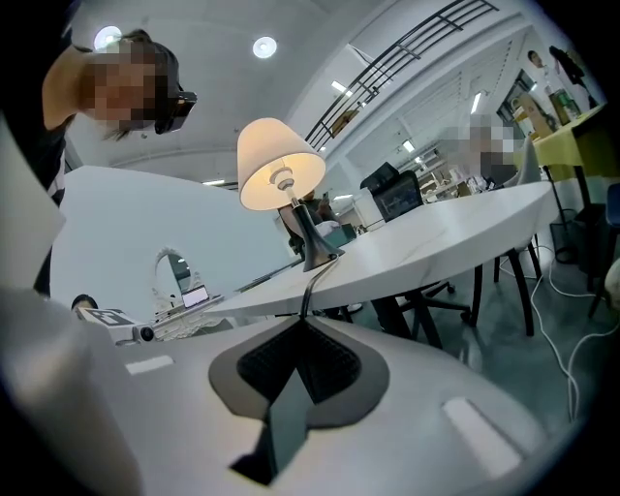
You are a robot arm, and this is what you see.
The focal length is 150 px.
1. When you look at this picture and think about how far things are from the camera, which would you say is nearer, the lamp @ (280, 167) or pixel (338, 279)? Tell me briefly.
It's pixel (338, 279).
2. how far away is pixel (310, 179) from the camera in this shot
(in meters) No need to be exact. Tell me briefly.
0.4 m or so.
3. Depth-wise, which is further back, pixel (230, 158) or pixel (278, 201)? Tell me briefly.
The farther one is pixel (230, 158).
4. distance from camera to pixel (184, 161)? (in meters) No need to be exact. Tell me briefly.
Roughly 4.1 m.
